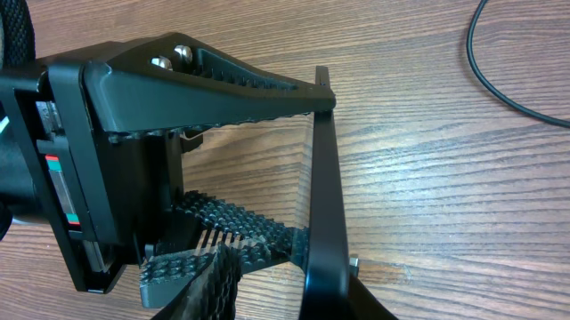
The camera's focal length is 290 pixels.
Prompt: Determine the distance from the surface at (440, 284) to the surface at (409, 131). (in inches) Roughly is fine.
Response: 5

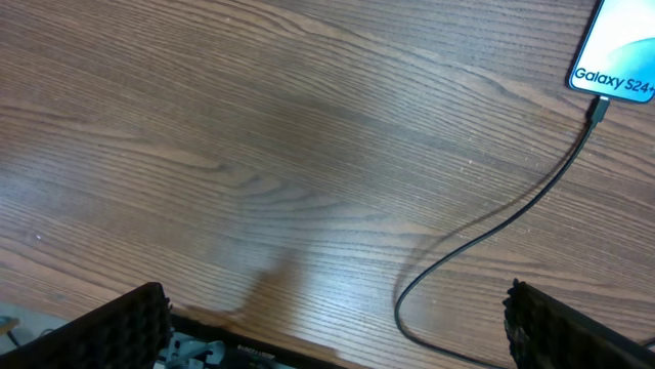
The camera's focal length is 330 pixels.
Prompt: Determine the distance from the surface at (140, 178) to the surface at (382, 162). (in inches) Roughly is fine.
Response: 10

